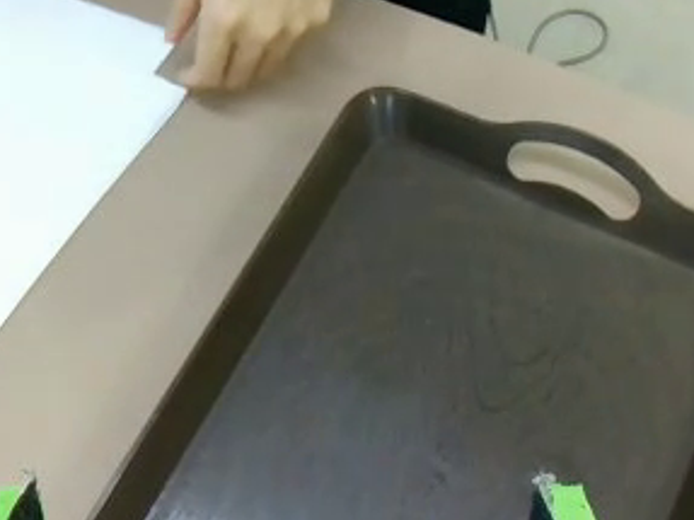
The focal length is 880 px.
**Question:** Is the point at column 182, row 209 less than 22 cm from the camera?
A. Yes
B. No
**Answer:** B. No

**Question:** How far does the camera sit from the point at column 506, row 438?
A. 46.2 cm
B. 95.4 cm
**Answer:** A. 46.2 cm

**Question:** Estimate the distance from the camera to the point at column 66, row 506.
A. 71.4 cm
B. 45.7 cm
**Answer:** B. 45.7 cm

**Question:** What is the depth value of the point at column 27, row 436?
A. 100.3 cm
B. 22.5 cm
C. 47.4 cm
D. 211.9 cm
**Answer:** C. 47.4 cm

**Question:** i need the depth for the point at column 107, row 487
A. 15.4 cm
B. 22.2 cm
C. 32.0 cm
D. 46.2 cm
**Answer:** D. 46.2 cm

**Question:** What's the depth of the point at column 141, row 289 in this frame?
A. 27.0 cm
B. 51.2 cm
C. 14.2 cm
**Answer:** B. 51.2 cm

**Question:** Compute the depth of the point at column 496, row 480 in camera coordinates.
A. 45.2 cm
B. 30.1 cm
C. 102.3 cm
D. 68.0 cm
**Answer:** A. 45.2 cm

